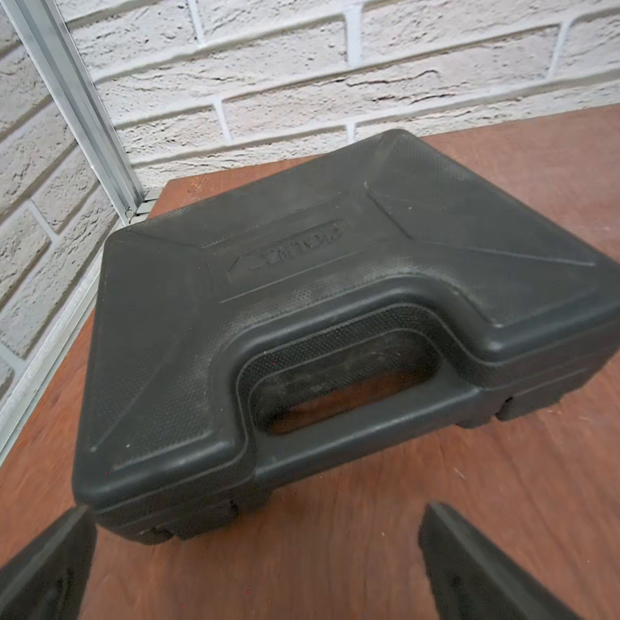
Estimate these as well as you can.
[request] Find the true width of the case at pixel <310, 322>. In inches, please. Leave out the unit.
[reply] 9.5
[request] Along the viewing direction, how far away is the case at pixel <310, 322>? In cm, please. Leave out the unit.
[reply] 16.0
